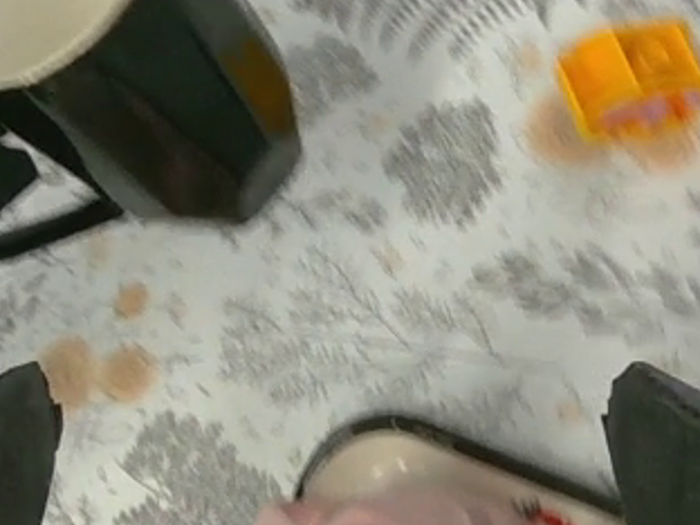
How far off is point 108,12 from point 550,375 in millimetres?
250

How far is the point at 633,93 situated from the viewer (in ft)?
1.248

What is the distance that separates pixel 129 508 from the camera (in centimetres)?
47.5

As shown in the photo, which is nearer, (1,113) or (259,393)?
(1,113)

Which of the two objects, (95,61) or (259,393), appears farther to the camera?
(259,393)

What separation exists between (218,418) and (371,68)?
7.44 inches

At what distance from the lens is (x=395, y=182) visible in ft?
1.527

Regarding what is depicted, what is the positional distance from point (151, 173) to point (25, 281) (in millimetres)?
288

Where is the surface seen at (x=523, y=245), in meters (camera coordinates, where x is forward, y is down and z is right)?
(0.432, -0.007, 0.077)

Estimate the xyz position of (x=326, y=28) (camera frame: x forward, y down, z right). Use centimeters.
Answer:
(50.6, -12.2, -1.2)

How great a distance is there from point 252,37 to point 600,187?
0.199 meters

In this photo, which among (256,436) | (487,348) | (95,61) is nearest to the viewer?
(95,61)

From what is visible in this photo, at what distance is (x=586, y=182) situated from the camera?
42.9cm

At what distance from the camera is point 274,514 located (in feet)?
1.218

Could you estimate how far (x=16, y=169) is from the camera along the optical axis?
271mm

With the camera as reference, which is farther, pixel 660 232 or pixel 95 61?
pixel 660 232

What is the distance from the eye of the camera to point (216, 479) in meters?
0.461

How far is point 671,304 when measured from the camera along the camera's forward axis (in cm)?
40.1

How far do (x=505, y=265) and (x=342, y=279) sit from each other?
79 millimetres

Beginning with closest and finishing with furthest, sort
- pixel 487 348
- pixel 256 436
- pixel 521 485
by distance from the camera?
1. pixel 521 485
2. pixel 487 348
3. pixel 256 436

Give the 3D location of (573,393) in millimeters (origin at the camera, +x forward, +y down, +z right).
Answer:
(407, 55, 93)

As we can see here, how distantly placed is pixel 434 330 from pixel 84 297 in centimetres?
19.9

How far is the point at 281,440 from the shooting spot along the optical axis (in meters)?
0.453
